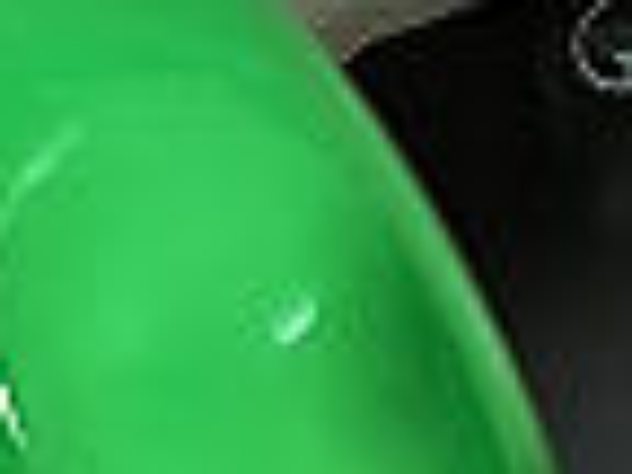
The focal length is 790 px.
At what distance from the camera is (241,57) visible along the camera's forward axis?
0.148m

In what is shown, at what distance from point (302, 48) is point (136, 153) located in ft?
0.211

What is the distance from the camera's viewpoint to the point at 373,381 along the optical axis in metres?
0.157

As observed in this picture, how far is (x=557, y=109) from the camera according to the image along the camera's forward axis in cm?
44.0

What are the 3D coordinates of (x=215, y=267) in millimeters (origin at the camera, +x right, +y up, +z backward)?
(-21, -7, -170)

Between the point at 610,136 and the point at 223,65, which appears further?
the point at 610,136

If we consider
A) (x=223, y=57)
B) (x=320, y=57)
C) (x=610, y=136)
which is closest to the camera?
(x=320, y=57)

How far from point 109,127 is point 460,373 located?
0.300ft

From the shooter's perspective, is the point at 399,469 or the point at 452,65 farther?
the point at 452,65

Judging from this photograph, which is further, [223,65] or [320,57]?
[223,65]

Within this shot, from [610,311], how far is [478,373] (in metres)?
0.346

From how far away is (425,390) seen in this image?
0.489 feet

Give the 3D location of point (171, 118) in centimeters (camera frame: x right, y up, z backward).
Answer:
(-3.0, 2.5, -16.7)

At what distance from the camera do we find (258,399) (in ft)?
0.554

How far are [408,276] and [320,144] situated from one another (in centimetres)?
3.1

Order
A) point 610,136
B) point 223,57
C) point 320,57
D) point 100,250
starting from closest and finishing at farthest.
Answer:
1. point 320,57
2. point 223,57
3. point 100,250
4. point 610,136

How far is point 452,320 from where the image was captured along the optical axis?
100 millimetres

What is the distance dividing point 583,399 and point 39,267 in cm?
32.6

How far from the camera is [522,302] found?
440 mm

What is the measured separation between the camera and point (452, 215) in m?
0.467

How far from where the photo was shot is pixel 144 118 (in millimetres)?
168

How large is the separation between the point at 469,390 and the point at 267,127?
0.215ft

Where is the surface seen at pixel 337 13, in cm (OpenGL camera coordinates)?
(2.3, 22.9, -82.2)
